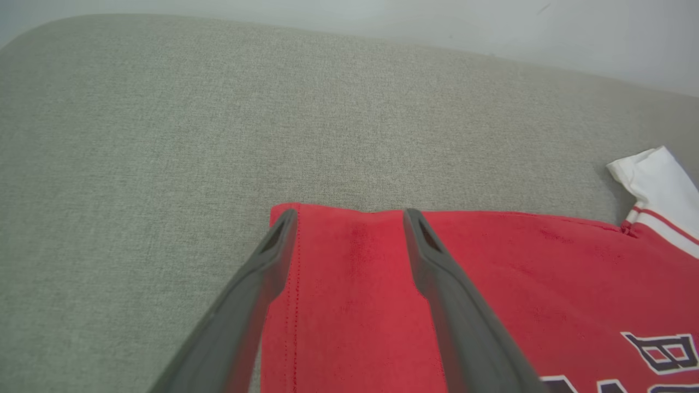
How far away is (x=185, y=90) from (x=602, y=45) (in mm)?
614

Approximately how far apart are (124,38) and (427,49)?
0.283 metres

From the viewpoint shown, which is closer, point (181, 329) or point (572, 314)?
point (181, 329)

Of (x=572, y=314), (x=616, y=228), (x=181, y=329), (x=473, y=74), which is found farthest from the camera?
(x=473, y=74)

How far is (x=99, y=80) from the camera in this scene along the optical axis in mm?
203

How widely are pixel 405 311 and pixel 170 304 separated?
0.127 m

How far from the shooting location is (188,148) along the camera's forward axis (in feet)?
0.585

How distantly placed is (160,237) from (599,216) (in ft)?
0.969

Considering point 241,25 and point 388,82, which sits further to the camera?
point 241,25

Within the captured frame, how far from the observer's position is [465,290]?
6.8 centimetres

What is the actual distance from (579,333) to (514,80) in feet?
0.713

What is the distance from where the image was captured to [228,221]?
15.9 centimetres

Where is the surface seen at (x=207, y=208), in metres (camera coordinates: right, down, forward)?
(-0.086, 0.012, 0.162)

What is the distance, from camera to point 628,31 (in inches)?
15.41

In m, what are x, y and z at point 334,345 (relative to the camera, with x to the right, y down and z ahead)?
(-0.007, 0.081, 0.136)

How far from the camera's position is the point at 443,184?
0.600 ft

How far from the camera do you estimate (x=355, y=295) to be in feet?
0.489

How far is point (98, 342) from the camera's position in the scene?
12.9cm

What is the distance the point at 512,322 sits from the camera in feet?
0.500

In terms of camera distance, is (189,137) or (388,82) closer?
(189,137)

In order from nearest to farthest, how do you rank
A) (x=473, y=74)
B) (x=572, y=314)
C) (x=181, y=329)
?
(x=181, y=329) → (x=572, y=314) → (x=473, y=74)

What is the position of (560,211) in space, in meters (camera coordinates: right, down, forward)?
(0.151, 0.016, 0.184)

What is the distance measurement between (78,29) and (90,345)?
0.285 meters
